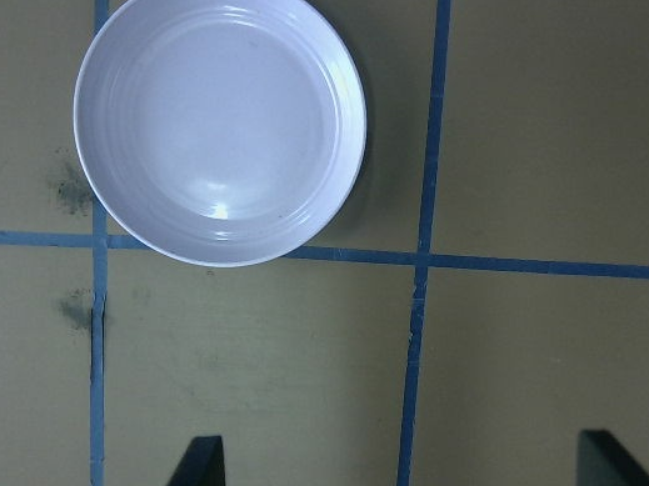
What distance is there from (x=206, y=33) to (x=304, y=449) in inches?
12.72

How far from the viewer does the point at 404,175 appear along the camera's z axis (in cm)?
42.8

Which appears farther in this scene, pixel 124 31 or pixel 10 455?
pixel 10 455

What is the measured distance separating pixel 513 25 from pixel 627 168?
0.137m

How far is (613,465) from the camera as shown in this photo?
0.123m

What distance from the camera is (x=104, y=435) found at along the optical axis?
464 mm

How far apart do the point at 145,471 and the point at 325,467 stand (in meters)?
0.142

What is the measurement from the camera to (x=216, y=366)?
45.3cm

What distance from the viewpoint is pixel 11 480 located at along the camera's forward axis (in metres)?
0.471

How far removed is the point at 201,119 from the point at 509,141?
22.6 cm

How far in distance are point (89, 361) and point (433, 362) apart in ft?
0.869

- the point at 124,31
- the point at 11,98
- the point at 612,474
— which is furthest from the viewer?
the point at 11,98

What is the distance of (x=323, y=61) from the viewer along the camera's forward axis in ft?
1.337

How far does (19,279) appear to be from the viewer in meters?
0.446

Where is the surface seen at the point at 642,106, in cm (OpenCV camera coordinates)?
(23.6, -10.2, 41.7)

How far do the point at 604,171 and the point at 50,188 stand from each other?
16.23 inches

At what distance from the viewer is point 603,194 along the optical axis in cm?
42.7

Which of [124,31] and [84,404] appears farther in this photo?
[84,404]

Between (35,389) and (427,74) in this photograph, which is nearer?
(427,74)

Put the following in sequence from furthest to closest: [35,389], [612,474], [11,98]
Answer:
1. [35,389]
2. [11,98]
3. [612,474]

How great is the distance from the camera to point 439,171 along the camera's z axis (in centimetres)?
42.7

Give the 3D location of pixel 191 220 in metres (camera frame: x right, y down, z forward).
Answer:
(-0.097, -0.017, 0.431)

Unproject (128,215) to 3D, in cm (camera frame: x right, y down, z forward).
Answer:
(-13.8, -1.9, 41.4)
